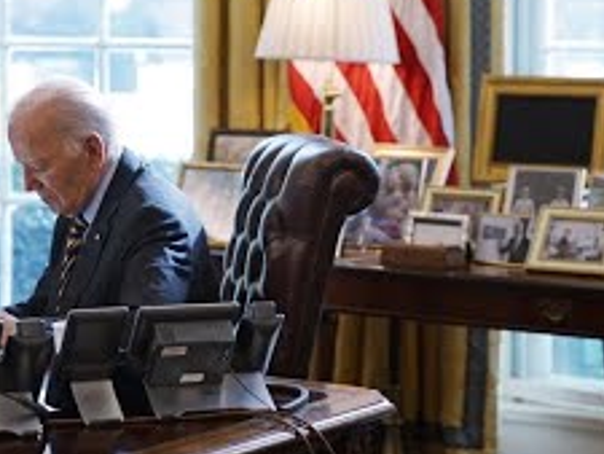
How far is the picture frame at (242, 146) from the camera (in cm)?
568.8
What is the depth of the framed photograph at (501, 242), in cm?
512.9
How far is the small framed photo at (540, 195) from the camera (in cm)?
518.4
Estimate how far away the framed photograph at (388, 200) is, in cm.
541.4
